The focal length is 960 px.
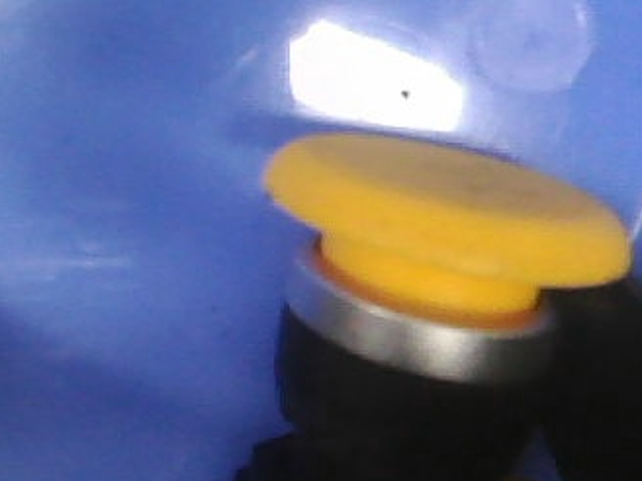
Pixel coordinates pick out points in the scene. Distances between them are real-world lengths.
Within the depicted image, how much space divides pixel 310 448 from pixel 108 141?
0.044m

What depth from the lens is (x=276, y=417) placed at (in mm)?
127

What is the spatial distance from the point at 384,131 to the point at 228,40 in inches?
0.89

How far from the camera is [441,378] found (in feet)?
0.319

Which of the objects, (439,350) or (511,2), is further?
(511,2)

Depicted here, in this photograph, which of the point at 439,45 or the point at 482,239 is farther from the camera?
the point at 439,45

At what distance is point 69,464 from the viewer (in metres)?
0.126

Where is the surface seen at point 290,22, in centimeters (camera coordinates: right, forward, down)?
(-0.4, 11.7, -2.7)

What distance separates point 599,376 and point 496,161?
0.086 ft

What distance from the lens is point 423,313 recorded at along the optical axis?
0.318ft

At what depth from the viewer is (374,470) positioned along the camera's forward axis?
0.333 feet

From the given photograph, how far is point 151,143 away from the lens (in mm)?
118

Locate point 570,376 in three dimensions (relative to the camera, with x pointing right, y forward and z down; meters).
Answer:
(0.027, 0.114, 0.015)

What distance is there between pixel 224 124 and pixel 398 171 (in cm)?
2.5

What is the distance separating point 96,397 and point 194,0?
52 millimetres

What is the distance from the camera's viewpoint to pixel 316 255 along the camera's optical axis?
0.348 ft

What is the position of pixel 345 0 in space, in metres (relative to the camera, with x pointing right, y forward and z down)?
(0.003, 0.117, -0.030)

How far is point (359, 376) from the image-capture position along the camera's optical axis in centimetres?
9.9

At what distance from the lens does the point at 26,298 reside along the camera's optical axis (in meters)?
0.120

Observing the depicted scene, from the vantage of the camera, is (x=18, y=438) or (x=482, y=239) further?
(x=18, y=438)
